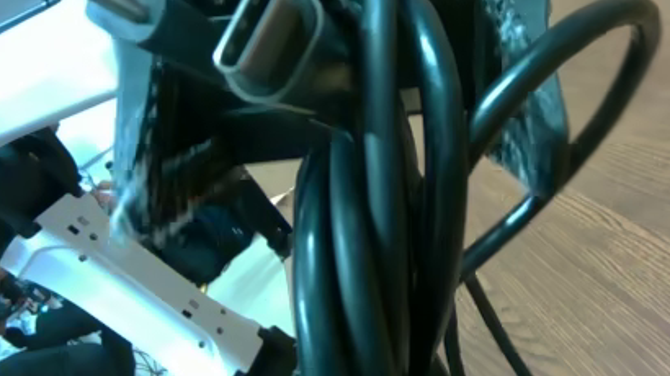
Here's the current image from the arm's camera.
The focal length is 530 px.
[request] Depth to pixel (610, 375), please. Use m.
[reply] About 0.418 m.
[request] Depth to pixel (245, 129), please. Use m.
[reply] About 0.167 m.
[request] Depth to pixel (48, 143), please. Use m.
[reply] About 0.420 m.
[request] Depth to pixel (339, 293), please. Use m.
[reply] About 0.074 m.
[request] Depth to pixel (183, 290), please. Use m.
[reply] About 0.442 m.
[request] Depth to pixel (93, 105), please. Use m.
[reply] About 0.311 m.
